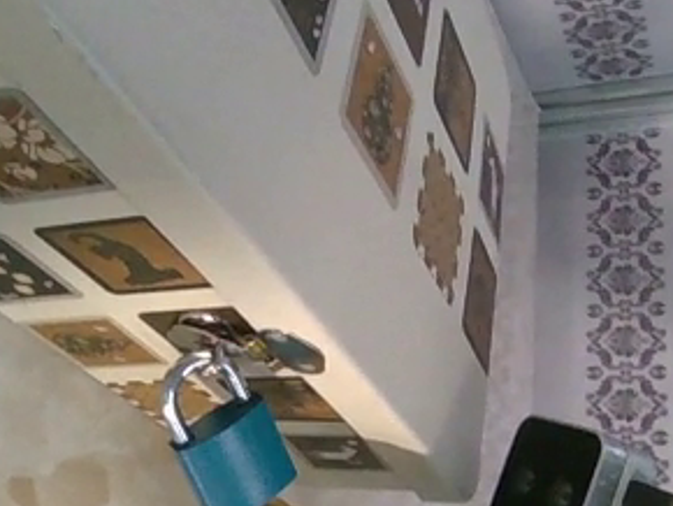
### Please report how much more distance separates the camera from the spot at (x=585, y=256) than from the padlock at (x=233, y=451).
(A) 44.8 in
(B) 9.4 in
(C) 26.6 in
(D) 15.8 in
C

### Along the viewing direction, how far away is the spot at (x=226, y=335)?
(A) 8.1 in
(B) 4.7 in
(C) 2.8 in
A

### what is distance of the spot at (x=397, y=335) to the camera
(A) 6.1 in
(B) 21.8 in
(C) 14.2 in
(D) 9.3 in
D

### Checking: how far is the spot at (x=525, y=384) from my camera right now?
(A) 16.7 in
(B) 29.9 in
B

### At what distance from the camera does the spot at (x=177, y=117) appear?
(A) 12.7 in
(B) 2.7 in
(C) 5.8 in
(D) 1.2 in
C

### Range to the spot at (x=393, y=96)?
(A) 9.5 in
(B) 5.8 in
A

### the camera and the spot at (x=416, y=68) less than 20 in apart?
(A) No
(B) Yes
B

